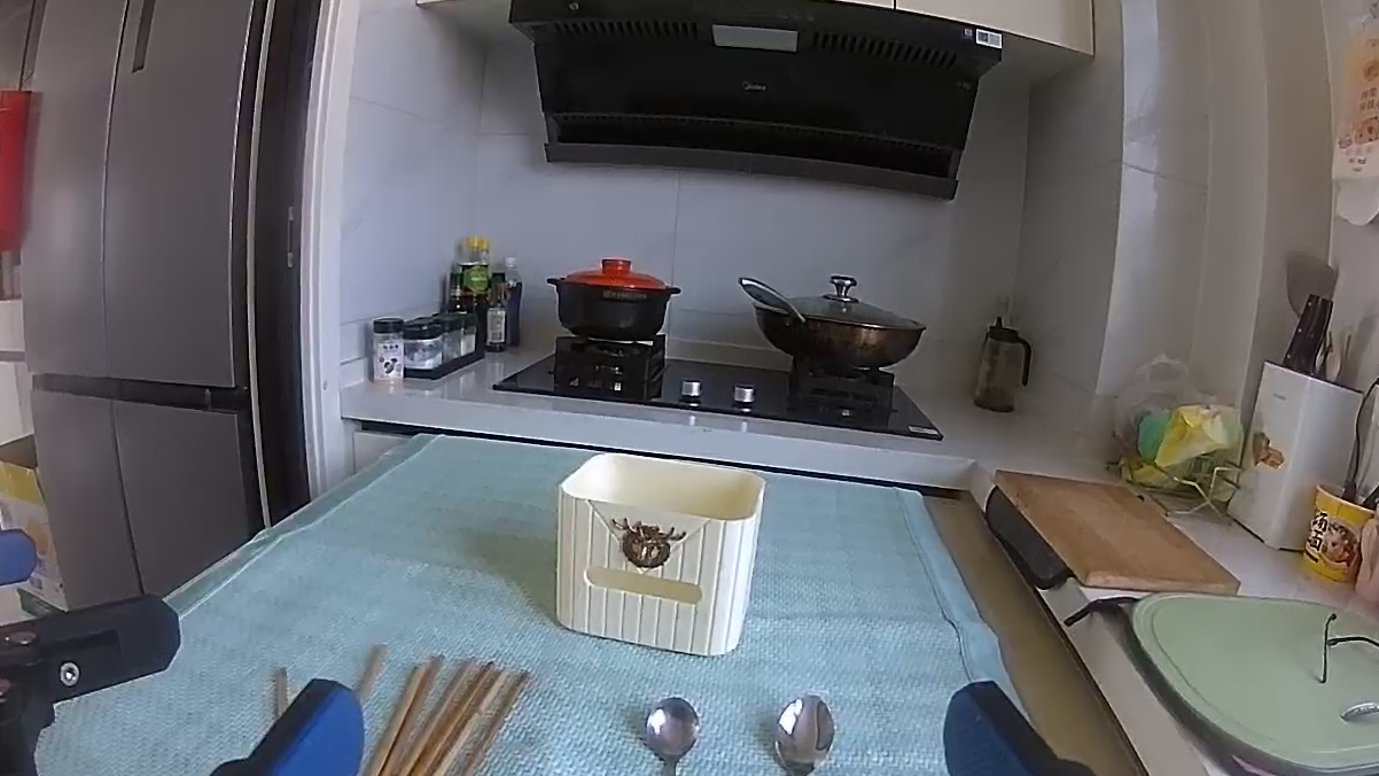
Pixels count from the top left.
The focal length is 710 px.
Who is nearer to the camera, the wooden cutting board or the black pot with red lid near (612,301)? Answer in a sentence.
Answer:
The wooden cutting board is nearer.
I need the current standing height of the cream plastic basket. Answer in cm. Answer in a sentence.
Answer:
Its top is 12.2 centimetres up.
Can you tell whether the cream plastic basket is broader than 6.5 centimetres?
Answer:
Yep
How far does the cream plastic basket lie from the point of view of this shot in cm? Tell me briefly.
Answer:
55.3 centimetres, roughly.
